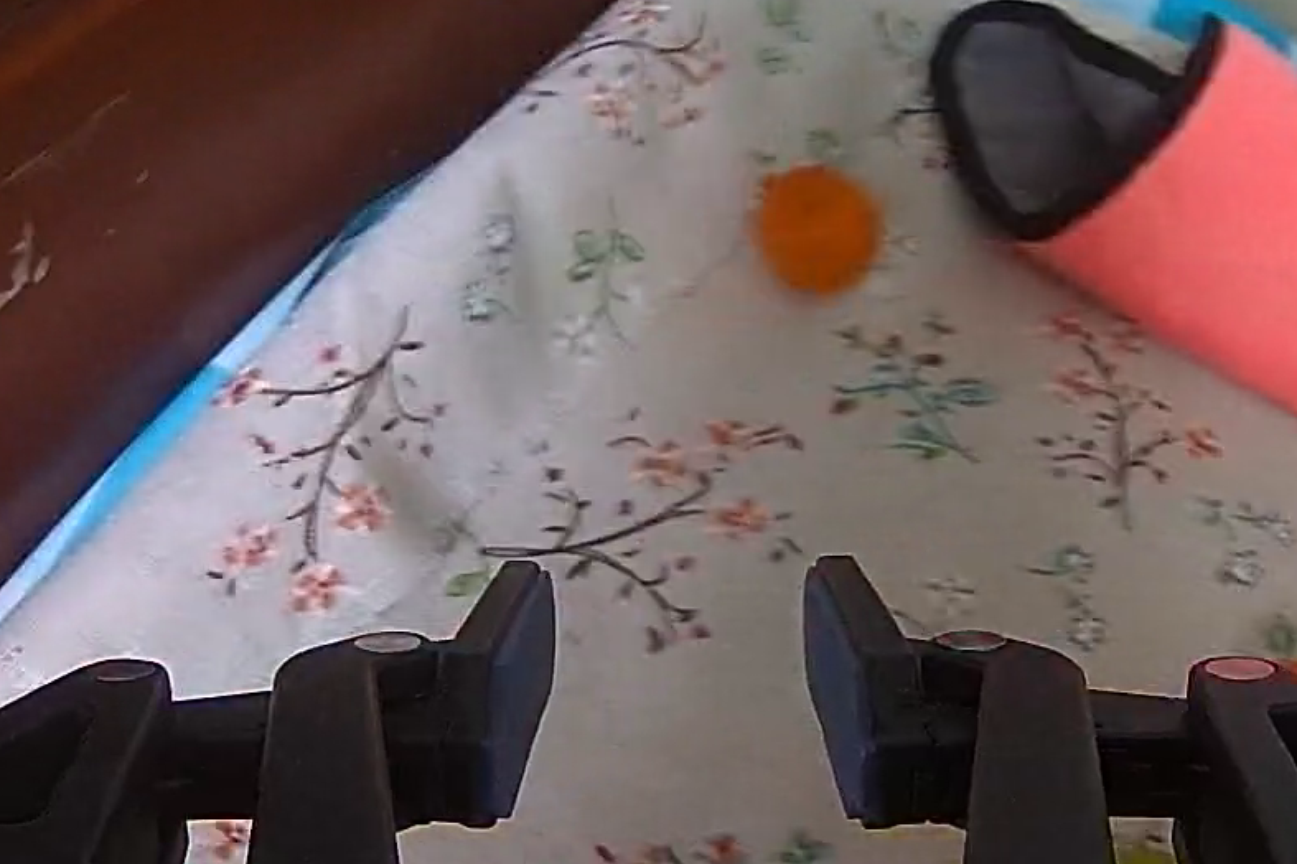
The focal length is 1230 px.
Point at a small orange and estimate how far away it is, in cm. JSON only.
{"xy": [816, 221], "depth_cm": 31.1}
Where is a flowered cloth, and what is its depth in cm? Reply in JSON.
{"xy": [561, 363], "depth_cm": 26.7}
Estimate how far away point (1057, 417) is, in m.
0.284
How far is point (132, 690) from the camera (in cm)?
9.1
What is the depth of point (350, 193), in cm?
24.4
